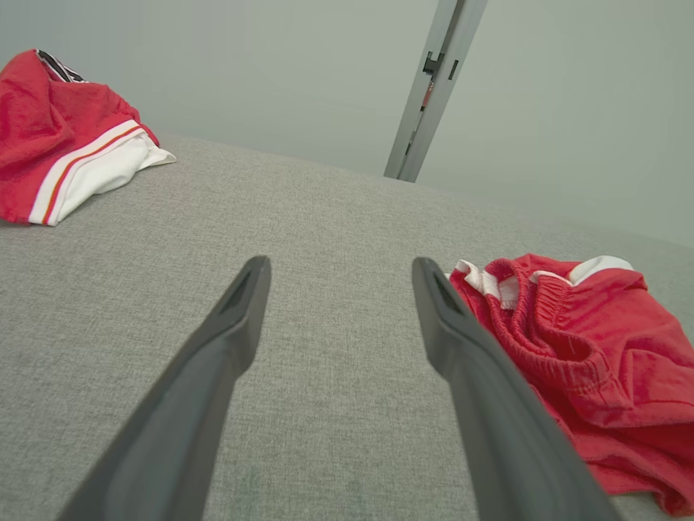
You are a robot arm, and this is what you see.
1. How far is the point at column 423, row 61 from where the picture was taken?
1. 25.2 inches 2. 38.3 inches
1
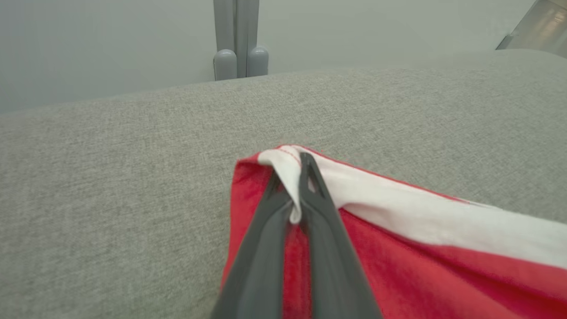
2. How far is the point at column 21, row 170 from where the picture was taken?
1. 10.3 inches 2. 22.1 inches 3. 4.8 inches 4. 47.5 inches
3
